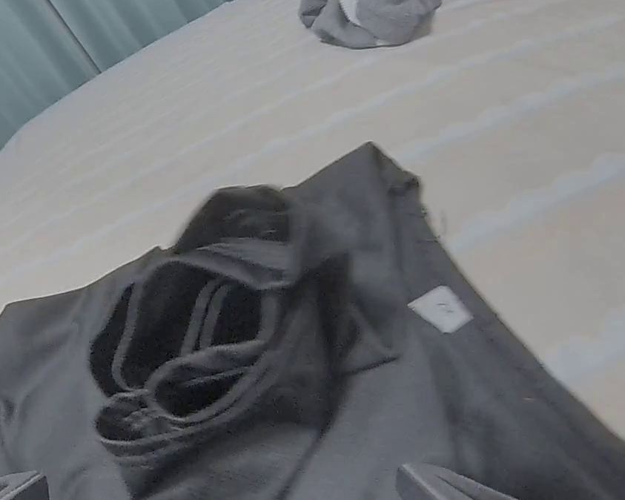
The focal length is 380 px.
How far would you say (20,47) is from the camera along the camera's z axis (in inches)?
47.48

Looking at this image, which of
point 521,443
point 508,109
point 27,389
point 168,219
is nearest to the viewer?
point 521,443

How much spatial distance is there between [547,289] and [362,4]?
0.33 metres

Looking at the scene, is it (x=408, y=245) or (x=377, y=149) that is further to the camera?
(x=377, y=149)

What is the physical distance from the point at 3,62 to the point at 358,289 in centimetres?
187.4

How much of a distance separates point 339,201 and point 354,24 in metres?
0.27

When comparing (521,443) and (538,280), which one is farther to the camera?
(538,280)

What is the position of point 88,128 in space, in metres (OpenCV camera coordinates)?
(-0.390, -0.228, 0.599)

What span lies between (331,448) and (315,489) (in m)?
0.01

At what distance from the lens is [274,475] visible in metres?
0.11

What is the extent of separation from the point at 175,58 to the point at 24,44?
1090 mm

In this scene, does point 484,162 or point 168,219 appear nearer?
point 484,162

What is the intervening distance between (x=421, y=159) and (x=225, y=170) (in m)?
0.15

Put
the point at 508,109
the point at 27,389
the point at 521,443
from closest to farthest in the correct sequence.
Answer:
the point at 521,443 → the point at 27,389 → the point at 508,109

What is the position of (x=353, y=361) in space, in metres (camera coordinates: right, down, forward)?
(0.016, 0.042, 0.144)

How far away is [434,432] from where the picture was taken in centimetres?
11.9

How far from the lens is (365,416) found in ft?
0.42

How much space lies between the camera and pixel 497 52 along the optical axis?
0.968 ft

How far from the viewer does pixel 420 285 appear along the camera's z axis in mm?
171

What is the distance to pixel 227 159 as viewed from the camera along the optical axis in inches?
12.22

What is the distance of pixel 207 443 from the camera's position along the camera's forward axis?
0.11 metres

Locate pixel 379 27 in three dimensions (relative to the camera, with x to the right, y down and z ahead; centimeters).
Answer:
(7.2, -21.4, 35.5)

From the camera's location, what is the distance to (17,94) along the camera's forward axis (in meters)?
1.33
